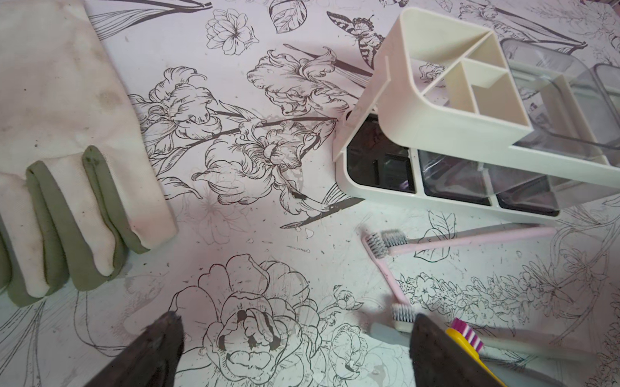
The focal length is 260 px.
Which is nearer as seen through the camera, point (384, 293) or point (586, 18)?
point (384, 293)

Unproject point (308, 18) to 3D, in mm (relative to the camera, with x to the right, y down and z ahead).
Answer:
(-3, -200, 306)

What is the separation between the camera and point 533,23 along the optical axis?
0.435 metres

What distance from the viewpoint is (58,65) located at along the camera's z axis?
0.631 feet

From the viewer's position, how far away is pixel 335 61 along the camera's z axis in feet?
0.953

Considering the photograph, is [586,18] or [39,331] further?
[586,18]

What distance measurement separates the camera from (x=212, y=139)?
21.9 centimetres

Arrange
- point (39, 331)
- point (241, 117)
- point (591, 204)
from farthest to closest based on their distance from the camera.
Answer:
1. point (591, 204)
2. point (241, 117)
3. point (39, 331)

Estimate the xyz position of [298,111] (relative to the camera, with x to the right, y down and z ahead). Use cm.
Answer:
(-1.2, -7.7, 25.3)

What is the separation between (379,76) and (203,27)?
20.5 cm

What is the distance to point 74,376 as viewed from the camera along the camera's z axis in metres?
0.146

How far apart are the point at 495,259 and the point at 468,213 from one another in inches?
1.74

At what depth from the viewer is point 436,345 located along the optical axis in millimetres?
81

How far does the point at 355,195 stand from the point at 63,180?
0.703ft

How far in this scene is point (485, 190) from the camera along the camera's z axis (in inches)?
9.61

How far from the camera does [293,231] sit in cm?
20.9

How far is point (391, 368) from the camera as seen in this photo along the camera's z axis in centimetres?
19.3

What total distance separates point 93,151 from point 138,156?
1.08 inches

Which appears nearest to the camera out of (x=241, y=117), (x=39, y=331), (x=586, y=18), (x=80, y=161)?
(x=39, y=331)

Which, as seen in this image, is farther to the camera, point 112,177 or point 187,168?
point 187,168

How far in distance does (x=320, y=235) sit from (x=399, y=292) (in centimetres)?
7.5

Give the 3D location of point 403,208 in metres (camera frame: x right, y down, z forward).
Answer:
(0.085, 0.012, 0.245)

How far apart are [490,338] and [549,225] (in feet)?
0.461
